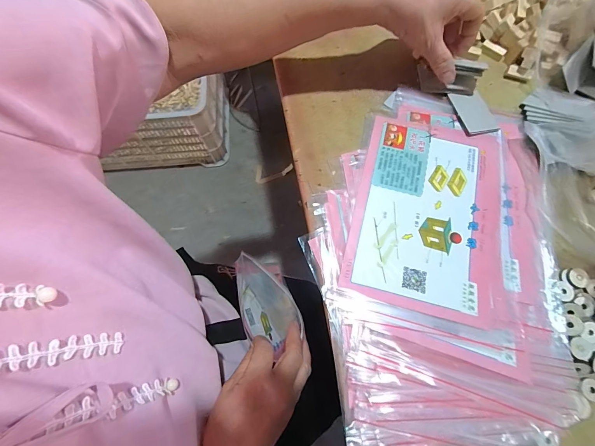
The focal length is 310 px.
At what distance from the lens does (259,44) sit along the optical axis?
0.991ft

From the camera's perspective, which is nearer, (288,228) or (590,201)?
(590,201)

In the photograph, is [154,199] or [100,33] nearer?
[100,33]

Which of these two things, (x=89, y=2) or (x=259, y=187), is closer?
(x=89, y=2)

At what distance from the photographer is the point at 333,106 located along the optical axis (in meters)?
0.38

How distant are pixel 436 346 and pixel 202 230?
0.98 meters

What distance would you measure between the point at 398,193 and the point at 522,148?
160mm

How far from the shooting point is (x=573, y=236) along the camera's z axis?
1.062 ft

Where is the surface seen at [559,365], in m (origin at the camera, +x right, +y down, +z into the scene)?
(0.228, 0.124, 0.266)

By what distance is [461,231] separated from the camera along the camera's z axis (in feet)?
1.05

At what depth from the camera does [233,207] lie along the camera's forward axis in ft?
3.82

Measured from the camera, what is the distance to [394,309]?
289 millimetres

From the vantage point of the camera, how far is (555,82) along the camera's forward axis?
1.244ft

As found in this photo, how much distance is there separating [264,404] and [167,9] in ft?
1.20

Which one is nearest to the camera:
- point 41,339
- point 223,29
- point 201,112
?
point 41,339

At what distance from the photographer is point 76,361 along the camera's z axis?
0.701 ft

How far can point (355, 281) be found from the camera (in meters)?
0.30

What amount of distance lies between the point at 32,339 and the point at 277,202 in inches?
38.77

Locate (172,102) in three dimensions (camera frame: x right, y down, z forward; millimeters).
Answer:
(-519, -502, 1273)

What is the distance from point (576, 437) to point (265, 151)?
1.12m

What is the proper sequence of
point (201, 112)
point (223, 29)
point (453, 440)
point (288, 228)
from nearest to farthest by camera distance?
point (453, 440) < point (223, 29) < point (201, 112) < point (288, 228)

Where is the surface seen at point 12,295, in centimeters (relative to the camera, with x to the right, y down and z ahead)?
(-17.4, 4.4, 18.7)

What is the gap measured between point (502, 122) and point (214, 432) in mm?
457
